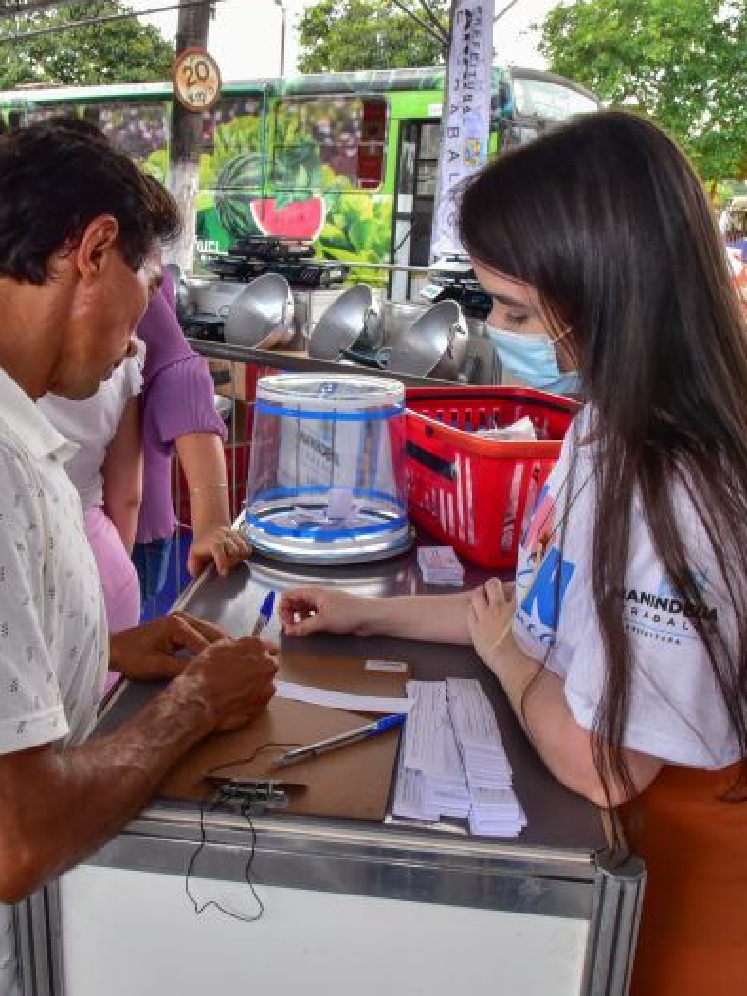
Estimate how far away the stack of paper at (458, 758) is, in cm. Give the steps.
Edge pixels: (472, 678), (472, 834)
True size ≈ 19.5 cm
Size in the image = 834 - 678 = 156 px
Focal length ≈ 990 px
Depth = focal length * true size / size in the image = 990 * 19.5 / 156 = 123.8 cm
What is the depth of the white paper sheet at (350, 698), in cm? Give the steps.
Edge pixels: (275, 690), (410, 708)
True size ≈ 19.6 cm
Size in the image = sqrt((410 - 275)^2 + (708 - 690)^2) = 136 px
Depth = focal length * true size / size in the image = 990 * 19.6 / 136 = 142.7 cm
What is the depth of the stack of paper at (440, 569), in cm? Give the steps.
Edge pixels: (418, 566), (463, 566)
True size ≈ 9.1 cm
Size in the image = 463 - 418 = 45 px
Depth = focal length * true size / size in the image = 990 * 9.1 / 45 = 200.2 cm
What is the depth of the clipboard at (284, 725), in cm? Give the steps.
Edge pixels: (165, 783), (387, 808)
True size ≈ 28.1 cm
Size in the image = sqrt((387 - 165)^2 + (808 - 783)^2) = 223 px
Depth = focal length * true size / size in the image = 990 * 28.1 / 223 = 124.7 cm
